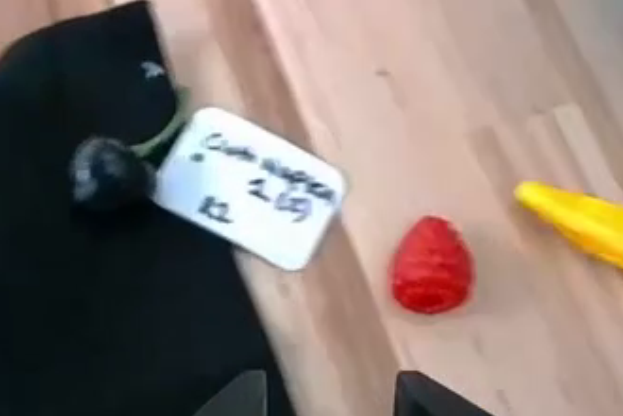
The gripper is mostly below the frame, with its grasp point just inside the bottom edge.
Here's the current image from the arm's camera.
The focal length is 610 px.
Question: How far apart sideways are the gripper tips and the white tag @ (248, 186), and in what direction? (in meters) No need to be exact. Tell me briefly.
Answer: 0.02 m to the left, more or less.

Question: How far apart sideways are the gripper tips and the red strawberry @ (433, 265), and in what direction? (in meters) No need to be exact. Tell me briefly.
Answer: 0.03 m to the right, more or less.

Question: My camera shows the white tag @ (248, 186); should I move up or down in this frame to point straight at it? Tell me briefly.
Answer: In the picture, up.

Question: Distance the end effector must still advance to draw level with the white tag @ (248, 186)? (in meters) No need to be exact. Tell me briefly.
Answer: Around 0.08 m to go.

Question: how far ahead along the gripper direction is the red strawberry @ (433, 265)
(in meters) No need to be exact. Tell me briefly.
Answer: 0.06 m in the pointing direction.

